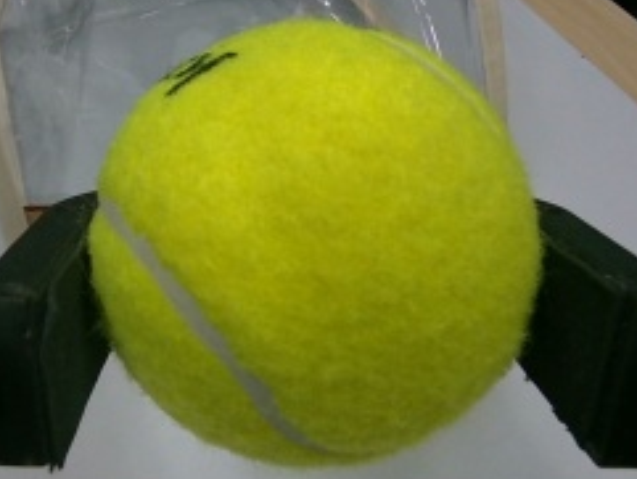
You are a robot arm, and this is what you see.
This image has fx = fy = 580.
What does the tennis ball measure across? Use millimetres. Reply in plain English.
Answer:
Maybe 60 mm.
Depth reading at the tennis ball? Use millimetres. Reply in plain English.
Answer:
Somewhere near 65 mm.
